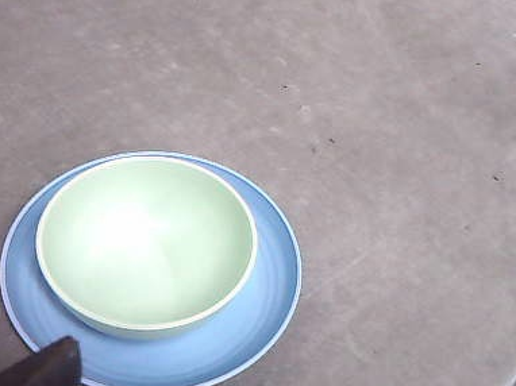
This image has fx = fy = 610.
**Question:** What is the projected distance from the fingertips to the blue plate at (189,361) along the approach direction?
**Answer:** 23.9cm.

**Question:** What is the projected distance from the fingertips to the green bowl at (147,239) along the approach direction?
**Answer:** 31.5cm.

**Question:** Using the camera on my hand, how far up or down is the blue plate from where I point?
**Answer:** Down 16.9cm.

**Question:** How big is the sideways gap from the hand to the green bowl, and which way?
**Answer:** Left 12.2cm.

